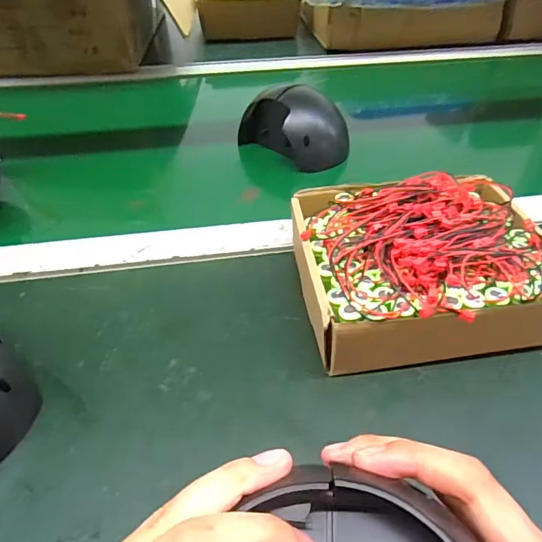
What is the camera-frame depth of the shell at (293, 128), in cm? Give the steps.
Edge pixels: (237, 133), (348, 132)
True size across the line of sight ≈ 12.3 cm
Apparent size = √((348 - 237)² + (133 - 132)²) = 111 px
Focal length ≈ 460 px
Distance = focal length × true size / apparent size = 460 × 12.3 / 111 = 51.0 cm
